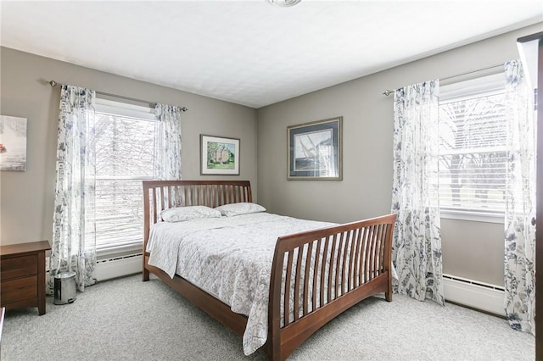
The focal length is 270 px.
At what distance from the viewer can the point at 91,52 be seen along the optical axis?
9.22 ft

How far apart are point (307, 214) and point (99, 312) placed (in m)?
2.83

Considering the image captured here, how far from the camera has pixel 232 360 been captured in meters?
1.87

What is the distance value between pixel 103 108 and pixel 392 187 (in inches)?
143

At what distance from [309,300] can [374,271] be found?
102 centimetres

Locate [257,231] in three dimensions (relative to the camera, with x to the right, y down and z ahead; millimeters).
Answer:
(-144, 529, 2756)

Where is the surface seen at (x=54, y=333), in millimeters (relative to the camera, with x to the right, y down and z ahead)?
(-1783, 1260, 2201)

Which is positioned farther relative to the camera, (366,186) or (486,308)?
(366,186)

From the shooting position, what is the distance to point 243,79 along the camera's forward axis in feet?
11.8

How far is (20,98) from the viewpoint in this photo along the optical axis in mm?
2777

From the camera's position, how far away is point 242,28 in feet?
7.70

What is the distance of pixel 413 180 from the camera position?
2879 millimetres

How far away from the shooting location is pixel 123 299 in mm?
2846

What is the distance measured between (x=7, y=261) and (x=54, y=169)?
1041 mm

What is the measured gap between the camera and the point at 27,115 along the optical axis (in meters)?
2.81

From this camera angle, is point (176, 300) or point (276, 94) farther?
point (276, 94)

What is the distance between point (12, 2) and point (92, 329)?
2.65 m

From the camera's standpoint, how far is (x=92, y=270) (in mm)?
3156

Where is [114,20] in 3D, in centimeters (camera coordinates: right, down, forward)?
(-131, -134, 224)

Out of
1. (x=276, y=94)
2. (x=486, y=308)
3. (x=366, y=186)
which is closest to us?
(x=486, y=308)

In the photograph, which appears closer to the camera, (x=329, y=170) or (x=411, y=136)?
(x=411, y=136)

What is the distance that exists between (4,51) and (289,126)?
3462 mm

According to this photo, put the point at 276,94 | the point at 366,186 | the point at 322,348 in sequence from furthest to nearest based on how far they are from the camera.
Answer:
the point at 276,94 → the point at 366,186 → the point at 322,348
